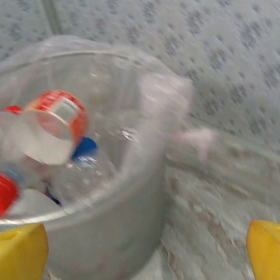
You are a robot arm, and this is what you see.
Quick sanity check: is the bottles at (x=54, y=119) closer than 0.4 m to the end effector tips? Return a boolean.
True
